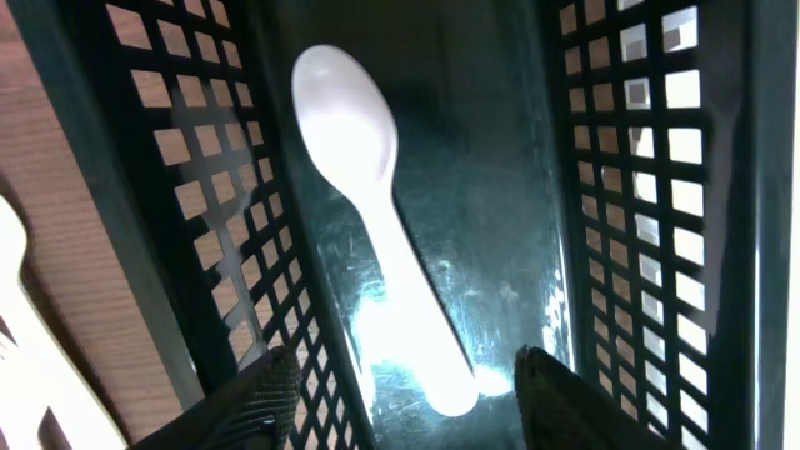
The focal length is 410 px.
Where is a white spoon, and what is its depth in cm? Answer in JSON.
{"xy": [345, 119], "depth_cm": 14.3}
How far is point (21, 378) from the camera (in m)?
0.175
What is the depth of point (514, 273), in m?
0.166
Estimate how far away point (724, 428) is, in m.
0.100
